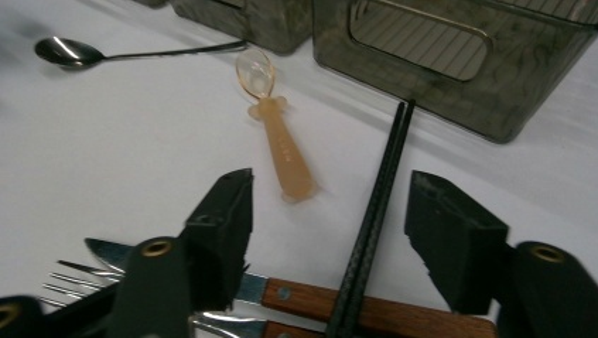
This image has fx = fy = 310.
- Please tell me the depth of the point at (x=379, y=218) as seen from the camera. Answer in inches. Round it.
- 6 in
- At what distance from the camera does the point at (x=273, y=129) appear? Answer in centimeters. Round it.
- 19 cm
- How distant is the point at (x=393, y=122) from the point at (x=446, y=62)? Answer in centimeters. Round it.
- 7 cm
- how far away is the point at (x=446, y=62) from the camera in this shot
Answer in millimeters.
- 227 mm
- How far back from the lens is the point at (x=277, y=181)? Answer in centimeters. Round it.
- 18 cm
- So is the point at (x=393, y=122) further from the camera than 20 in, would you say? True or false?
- false
